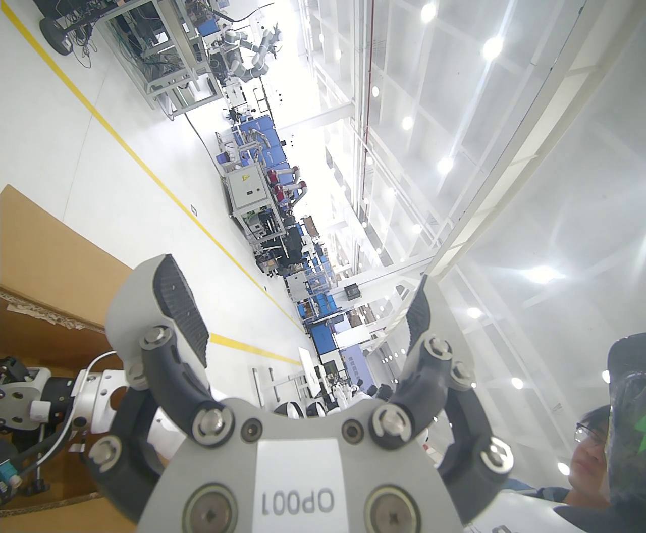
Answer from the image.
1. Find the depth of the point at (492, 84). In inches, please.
roughly 155.2 inches
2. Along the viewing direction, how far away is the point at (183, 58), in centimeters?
roughly 249.1 centimeters
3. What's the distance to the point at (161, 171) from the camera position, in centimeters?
roughly 251.1 centimeters
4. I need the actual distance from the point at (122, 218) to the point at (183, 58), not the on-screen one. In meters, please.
roughly 2.088 meters
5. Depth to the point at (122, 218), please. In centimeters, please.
roughly 166.5 centimeters
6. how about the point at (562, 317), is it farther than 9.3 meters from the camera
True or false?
false
